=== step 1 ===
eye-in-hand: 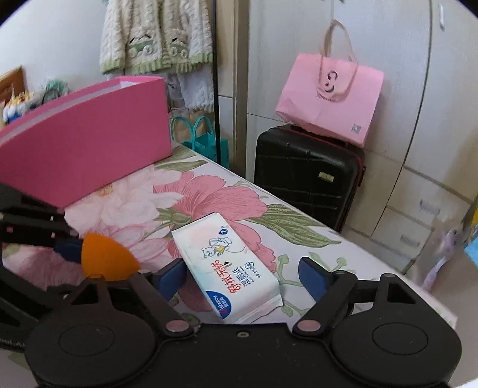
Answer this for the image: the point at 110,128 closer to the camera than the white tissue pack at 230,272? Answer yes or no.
No.
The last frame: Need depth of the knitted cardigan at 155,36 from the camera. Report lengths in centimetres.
70.7
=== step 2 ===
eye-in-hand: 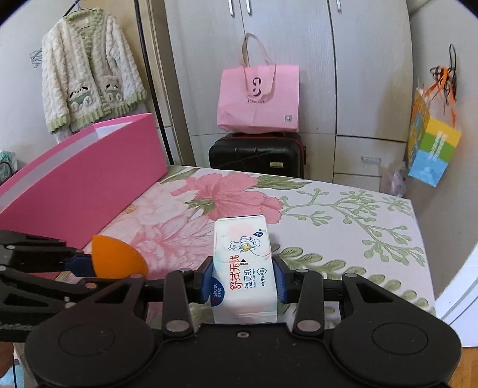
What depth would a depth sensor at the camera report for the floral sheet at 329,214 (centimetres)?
23.9
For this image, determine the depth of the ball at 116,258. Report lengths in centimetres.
13.4
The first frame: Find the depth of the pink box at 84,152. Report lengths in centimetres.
19.6
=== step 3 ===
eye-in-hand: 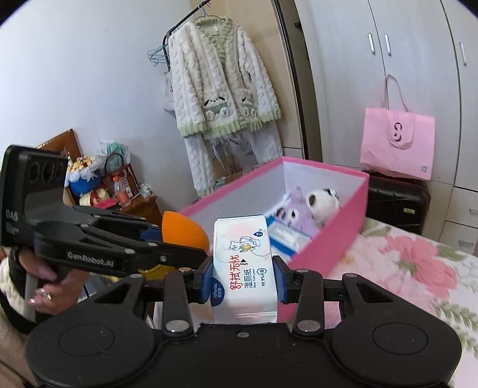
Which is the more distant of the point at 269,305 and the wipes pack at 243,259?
wipes pack at 243,259
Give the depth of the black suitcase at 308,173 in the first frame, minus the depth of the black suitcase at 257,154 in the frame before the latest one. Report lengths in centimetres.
-11.5
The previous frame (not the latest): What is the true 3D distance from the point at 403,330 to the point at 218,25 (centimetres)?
104.6
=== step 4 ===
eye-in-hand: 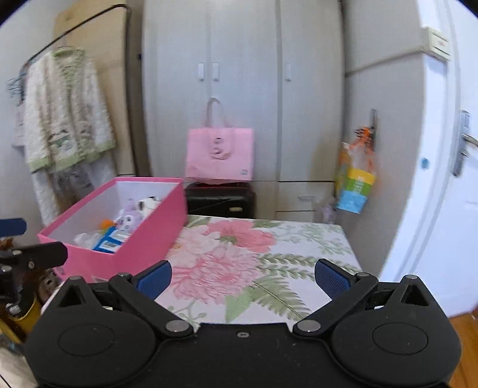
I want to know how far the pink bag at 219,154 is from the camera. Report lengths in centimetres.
101.7
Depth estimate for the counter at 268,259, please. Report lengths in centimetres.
41.9
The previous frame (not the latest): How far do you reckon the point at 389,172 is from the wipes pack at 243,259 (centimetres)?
86.4
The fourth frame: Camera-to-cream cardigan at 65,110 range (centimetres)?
74.8
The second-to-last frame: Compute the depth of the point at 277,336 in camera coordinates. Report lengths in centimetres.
5.3
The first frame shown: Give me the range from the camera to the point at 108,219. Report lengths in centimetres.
19.6
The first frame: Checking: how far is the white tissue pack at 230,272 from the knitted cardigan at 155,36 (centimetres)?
107.2
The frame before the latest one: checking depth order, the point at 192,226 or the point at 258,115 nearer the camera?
point at 192,226
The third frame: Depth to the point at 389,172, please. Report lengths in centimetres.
74.1
